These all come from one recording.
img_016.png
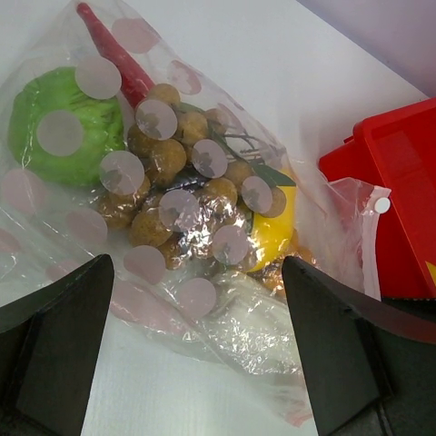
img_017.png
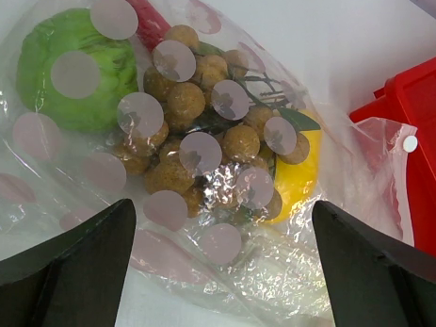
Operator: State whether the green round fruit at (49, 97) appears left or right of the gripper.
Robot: left
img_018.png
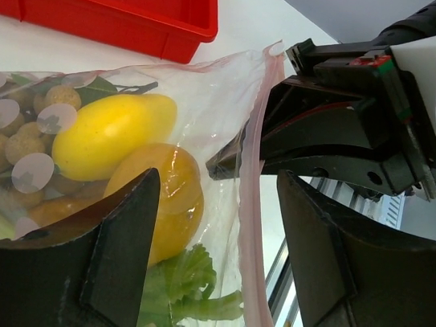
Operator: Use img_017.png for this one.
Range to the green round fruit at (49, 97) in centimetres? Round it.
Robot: 20
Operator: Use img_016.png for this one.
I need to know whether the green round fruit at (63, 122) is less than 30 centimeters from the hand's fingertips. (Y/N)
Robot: Y
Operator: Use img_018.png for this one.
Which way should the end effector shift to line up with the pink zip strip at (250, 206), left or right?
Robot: right
